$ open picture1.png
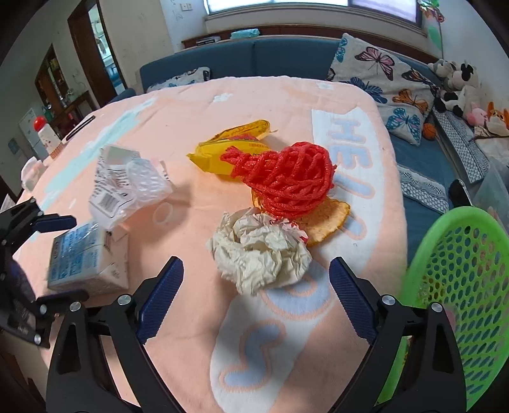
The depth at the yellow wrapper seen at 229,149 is 130mm.
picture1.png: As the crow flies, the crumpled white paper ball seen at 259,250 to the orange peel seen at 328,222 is 70mm.
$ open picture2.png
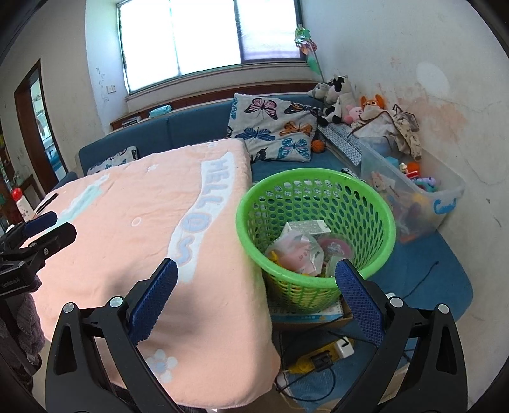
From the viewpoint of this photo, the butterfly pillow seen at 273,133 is 1177mm away.
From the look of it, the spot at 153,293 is 77mm from the camera.
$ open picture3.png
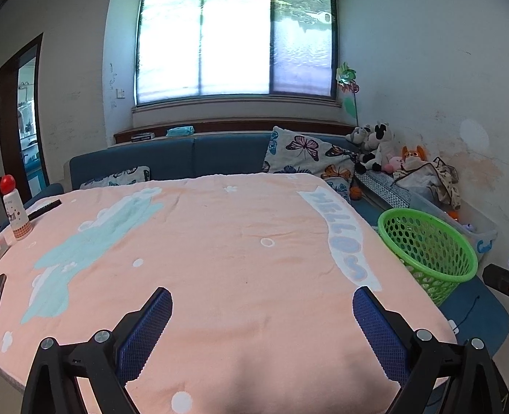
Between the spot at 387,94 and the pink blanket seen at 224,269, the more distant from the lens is the spot at 387,94.
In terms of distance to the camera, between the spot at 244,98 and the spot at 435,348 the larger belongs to the spot at 244,98.
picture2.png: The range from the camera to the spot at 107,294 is 216mm.
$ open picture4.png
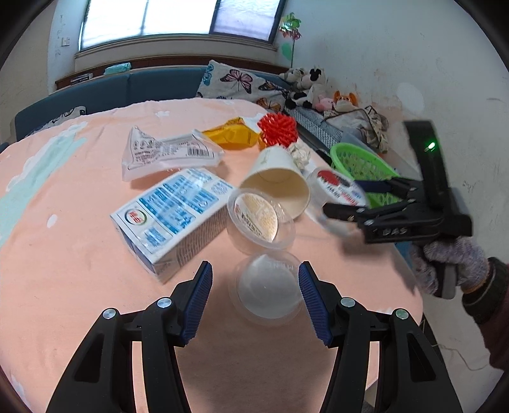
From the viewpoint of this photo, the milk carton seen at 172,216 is 145mm away.
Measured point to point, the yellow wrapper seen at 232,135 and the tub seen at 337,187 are 171mm apart.
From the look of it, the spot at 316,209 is 235mm from the camera.
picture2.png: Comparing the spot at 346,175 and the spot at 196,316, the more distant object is the spot at 346,175.
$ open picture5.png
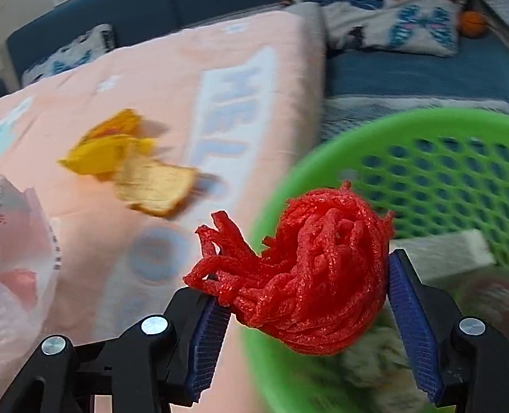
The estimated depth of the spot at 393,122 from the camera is 246mm.
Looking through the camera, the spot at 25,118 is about 526mm away.
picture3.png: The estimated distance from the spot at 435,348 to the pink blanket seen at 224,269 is 303mm.
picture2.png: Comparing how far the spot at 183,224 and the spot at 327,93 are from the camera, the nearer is the spot at 183,224.
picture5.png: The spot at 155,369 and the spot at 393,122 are 238mm apart.
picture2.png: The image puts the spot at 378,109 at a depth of 799mm.
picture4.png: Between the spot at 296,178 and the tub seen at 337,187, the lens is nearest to the spot at 296,178.
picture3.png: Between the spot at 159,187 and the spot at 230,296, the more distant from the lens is the spot at 159,187.
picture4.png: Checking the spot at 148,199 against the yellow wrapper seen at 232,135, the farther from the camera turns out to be the yellow wrapper seen at 232,135.
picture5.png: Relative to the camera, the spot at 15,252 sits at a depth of 163mm.
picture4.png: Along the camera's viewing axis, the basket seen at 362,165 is 467mm out.
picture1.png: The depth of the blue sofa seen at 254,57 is 927mm.
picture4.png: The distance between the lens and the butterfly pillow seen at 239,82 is 1009mm.
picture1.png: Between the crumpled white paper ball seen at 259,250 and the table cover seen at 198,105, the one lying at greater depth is the table cover.
